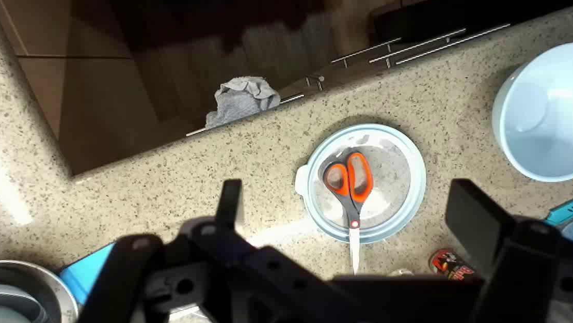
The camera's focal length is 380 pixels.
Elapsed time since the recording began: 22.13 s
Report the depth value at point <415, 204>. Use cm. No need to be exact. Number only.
59
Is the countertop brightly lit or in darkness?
It is brightly lit.
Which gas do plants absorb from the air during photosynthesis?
Carbon dioxide.
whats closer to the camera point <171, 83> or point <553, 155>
point <553, 155>
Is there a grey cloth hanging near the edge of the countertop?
Yes, there is.
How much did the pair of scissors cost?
The photo cannot show that.
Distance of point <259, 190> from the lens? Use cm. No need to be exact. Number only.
56
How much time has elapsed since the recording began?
The elapsed time since the recording began is 22.13 s.
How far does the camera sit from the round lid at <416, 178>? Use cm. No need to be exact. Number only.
58
